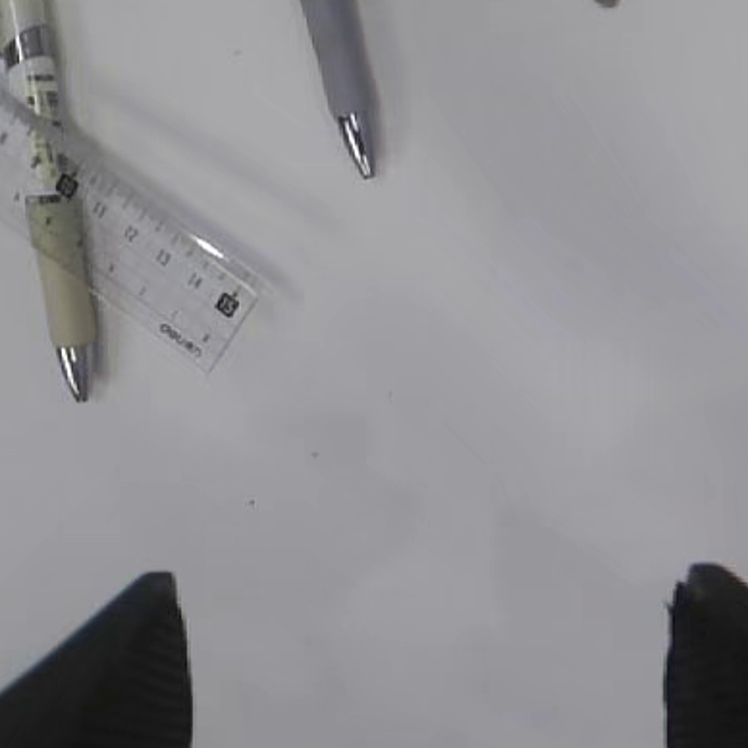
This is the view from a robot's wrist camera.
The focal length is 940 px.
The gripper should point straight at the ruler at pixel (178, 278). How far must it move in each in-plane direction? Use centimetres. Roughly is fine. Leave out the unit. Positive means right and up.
-6, +0
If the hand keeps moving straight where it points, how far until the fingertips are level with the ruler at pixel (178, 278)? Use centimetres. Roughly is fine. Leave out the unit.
13
